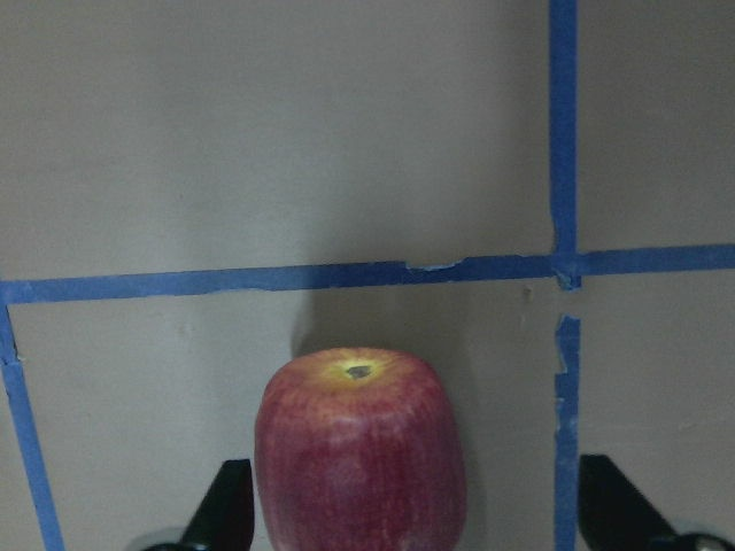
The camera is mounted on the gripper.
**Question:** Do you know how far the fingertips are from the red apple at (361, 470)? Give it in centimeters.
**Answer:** 1.5 cm.

